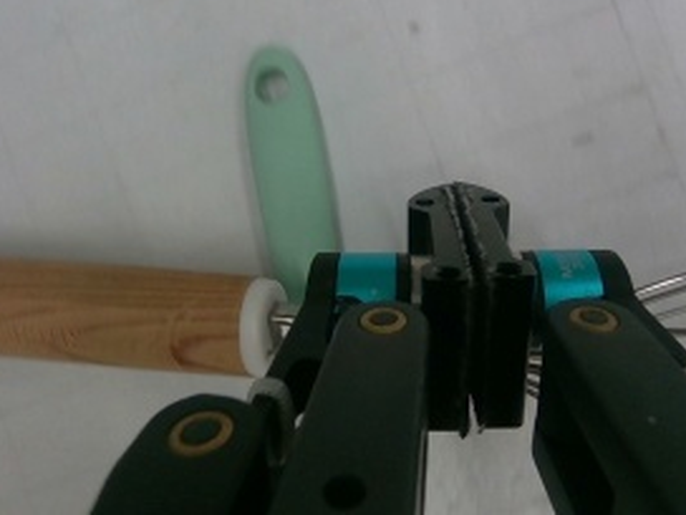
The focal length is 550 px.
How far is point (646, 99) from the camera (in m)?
0.118
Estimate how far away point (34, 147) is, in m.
0.128
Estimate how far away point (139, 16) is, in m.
0.125
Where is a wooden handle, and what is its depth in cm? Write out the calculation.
Location: (119, 316)
Edges: (49, 357), (57, 264)
Apparent size = sqrt((57 - 49)^2 + (357 - 264)^2) = 93 px
Actual size: about 2.0 cm
Depth = focal length * actual size / apparent size = 550 * 2.0 / 93 = 11.8 cm
